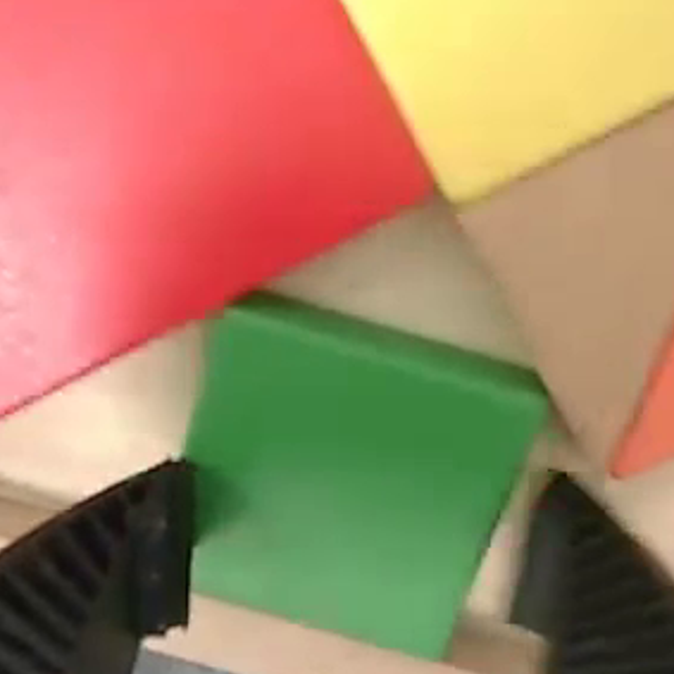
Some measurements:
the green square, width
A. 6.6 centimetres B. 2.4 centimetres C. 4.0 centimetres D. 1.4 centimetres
C
